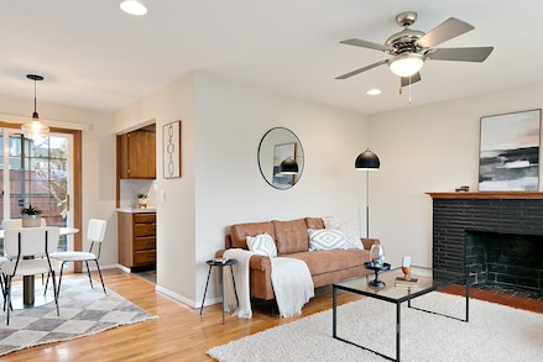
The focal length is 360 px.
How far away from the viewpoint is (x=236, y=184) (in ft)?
14.2

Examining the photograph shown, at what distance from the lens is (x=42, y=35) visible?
3.12 m

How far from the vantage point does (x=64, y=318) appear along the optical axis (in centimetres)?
353

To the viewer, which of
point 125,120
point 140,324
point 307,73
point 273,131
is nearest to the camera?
point 140,324

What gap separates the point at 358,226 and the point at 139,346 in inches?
156

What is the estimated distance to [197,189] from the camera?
13.0 feet

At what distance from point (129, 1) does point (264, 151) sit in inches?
94.2

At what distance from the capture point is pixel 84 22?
2890 millimetres

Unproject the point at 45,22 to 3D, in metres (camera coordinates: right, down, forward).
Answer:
(-1.75, -1.22, 2.90)

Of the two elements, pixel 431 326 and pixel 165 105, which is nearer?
pixel 431 326

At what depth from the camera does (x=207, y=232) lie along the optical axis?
13.1 ft

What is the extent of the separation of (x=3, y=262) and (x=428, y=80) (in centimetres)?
509

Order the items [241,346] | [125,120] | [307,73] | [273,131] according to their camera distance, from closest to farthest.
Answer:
[241,346] < [307,73] < [273,131] < [125,120]

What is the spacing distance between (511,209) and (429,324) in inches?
82.8

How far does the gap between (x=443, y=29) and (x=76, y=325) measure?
3.85 meters

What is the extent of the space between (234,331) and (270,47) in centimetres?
261

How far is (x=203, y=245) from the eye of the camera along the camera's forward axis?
13.0ft

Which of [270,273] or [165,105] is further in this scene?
[165,105]

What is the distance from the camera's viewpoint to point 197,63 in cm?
376

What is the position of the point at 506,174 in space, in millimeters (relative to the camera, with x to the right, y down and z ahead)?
(2973, -73, 4461)

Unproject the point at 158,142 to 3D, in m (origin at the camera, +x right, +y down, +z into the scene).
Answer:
(-1.42, -0.48, 4.61)

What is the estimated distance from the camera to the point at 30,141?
5.44m

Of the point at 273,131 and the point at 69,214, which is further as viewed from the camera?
the point at 69,214
